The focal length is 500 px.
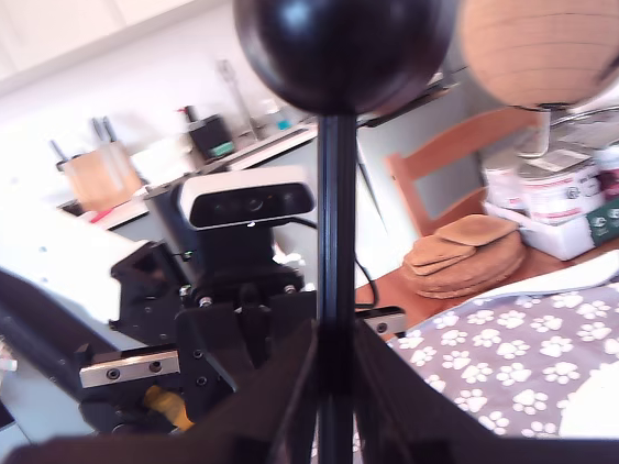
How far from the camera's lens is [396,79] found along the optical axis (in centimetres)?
10.3

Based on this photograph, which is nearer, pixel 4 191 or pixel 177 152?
pixel 4 191

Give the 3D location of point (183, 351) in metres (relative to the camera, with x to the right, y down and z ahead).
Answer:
(-0.063, 0.060, 0.253)

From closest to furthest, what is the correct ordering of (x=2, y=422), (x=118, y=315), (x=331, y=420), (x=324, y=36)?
(x=324, y=36) → (x=331, y=420) → (x=118, y=315) → (x=2, y=422)

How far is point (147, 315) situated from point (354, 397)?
0.893 feet

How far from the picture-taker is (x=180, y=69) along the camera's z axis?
2380 millimetres

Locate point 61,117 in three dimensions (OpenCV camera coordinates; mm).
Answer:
(-1152, -534, 2367)

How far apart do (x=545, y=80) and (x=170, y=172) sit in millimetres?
2019

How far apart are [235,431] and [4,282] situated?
43.4cm

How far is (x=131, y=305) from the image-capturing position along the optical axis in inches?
14.23

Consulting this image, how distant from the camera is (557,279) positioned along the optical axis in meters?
0.610

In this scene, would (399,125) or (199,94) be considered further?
(199,94)

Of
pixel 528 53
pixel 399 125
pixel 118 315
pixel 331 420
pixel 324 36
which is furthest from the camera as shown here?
pixel 399 125

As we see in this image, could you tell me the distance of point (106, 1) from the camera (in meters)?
2.108

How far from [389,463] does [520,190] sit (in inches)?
27.89

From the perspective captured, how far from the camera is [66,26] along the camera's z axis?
211.7 centimetres

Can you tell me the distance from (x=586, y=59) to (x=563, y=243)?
235 millimetres

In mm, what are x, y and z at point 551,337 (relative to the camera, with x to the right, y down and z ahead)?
(264, 115, 537)

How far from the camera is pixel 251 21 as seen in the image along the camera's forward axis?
4.12 inches

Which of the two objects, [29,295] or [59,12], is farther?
[59,12]

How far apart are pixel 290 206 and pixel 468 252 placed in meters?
0.509

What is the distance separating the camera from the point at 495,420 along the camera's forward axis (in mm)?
467

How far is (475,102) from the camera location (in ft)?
6.743
